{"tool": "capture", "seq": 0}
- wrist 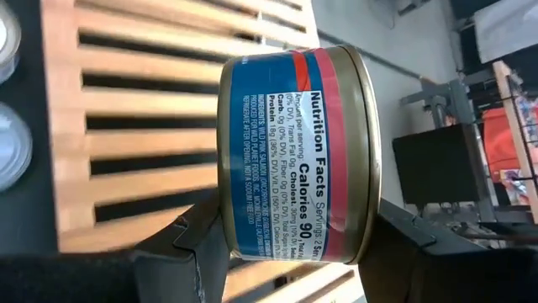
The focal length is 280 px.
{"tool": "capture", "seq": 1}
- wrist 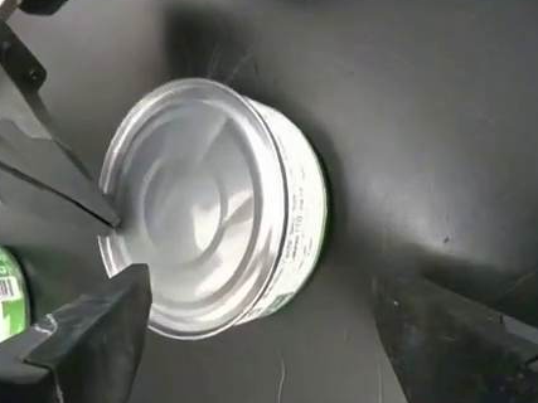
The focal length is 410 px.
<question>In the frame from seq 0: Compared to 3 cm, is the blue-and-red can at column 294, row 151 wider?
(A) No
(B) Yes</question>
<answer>B</answer>
